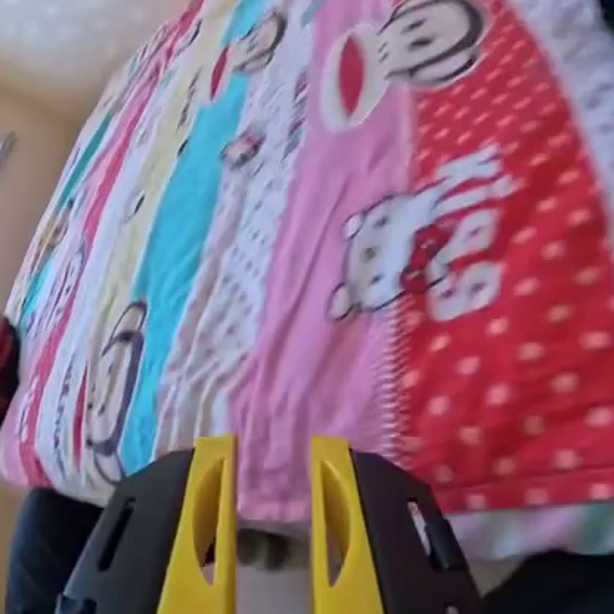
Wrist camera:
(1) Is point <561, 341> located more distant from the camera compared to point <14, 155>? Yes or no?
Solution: no
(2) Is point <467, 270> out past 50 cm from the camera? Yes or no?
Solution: no
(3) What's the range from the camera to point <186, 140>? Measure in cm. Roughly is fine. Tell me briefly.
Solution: I'd say 68 cm.
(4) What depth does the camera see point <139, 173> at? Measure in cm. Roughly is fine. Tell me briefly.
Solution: Its depth is about 76 cm.
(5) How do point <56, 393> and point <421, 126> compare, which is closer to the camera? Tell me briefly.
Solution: Point <421, 126>, it seems.
